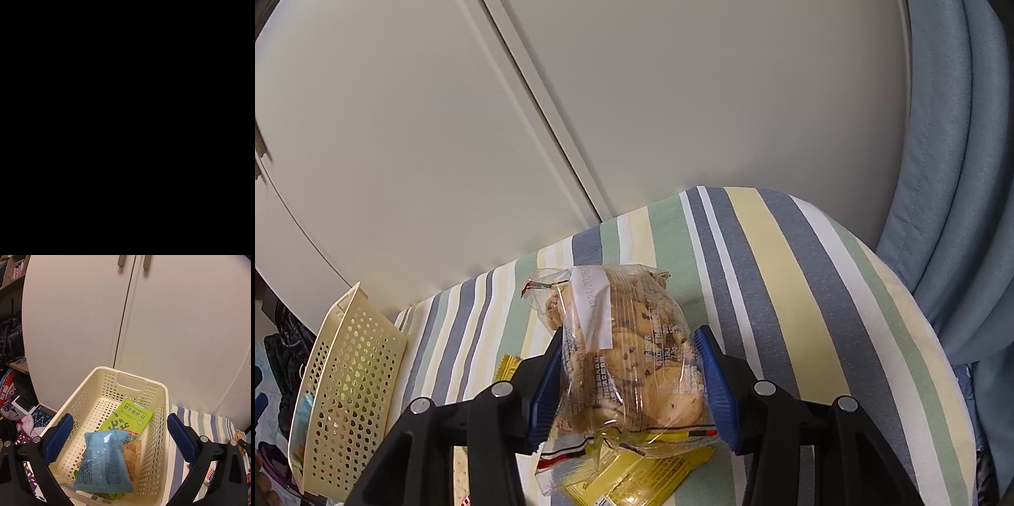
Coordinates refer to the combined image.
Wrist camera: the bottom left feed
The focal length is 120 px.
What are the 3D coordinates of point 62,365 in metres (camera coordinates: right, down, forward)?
(-0.243, -0.059, 0.417)

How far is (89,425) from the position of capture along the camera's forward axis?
0.300m

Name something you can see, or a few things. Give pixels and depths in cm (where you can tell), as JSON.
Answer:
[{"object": "light blue snack packet", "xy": [104, 459]}, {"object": "brown packet", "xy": [134, 454]}, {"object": "cream perforated basket", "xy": [85, 405], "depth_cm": 29.1}, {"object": "green seaweed packet", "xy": [130, 417], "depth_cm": 30.4}]

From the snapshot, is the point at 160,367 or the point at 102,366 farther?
the point at 160,367

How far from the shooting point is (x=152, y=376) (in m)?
0.375

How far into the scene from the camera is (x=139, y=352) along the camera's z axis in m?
0.339

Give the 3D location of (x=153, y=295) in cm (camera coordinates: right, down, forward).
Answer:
(7.4, -21.6, 24.2)

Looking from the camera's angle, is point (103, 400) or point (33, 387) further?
point (33, 387)

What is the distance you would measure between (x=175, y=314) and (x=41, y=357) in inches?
20.64

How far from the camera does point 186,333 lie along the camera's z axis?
0.278 m

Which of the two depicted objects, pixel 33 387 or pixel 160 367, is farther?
pixel 33 387

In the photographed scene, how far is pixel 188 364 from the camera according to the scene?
1.069 ft

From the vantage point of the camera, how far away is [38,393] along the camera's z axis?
0.564m

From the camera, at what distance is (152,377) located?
37.7 cm

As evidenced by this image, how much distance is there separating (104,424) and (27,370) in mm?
592

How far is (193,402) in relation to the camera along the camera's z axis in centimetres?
39.9

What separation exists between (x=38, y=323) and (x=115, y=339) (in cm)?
31.7

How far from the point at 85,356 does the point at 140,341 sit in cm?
18.8
